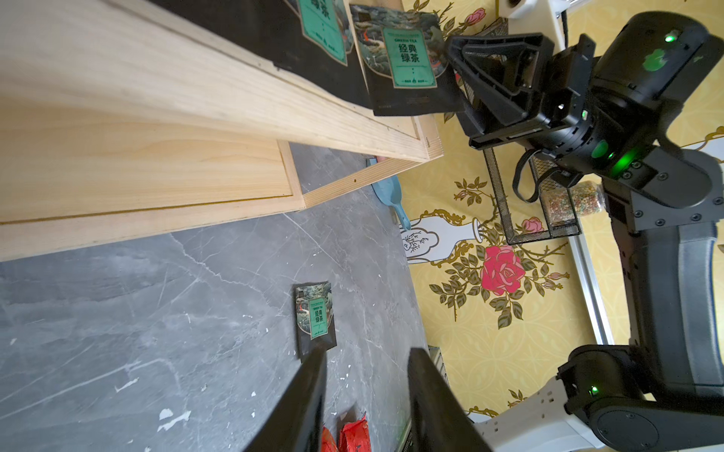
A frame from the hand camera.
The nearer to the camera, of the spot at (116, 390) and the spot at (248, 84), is the spot at (248, 84).
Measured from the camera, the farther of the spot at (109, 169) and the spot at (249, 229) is the spot at (249, 229).
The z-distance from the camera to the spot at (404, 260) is 28 inches.
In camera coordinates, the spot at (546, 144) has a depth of 9 inches.
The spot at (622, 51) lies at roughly 9 inches from the camera.
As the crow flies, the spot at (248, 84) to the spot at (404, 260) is 26 inches.
